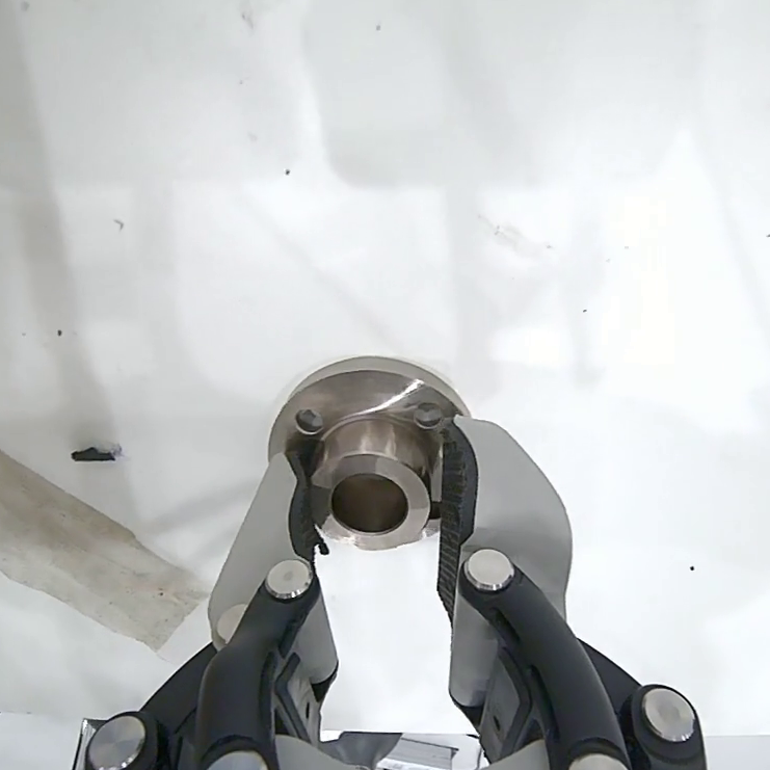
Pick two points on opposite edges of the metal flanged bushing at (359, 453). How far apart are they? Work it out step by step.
Physical span ≈ 4.3 cm
Edge pixels: (337, 538), (385, 359)
Span in pixels = √((385 - 337)² + (538 - 359)²) = 185 px
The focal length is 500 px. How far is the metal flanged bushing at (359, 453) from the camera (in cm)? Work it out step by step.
Depth = focal length · physical span / span in pixels = 500 · 4.3 / 185 = 11.6 cm
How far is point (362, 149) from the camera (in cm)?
10.2
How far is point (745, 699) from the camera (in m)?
0.202
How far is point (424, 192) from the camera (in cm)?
10.6
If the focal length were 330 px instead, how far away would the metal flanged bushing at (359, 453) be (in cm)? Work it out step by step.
Depth = focal length · physical span / span in pixels = 330 · 4.3 / 185 = 7.7 cm
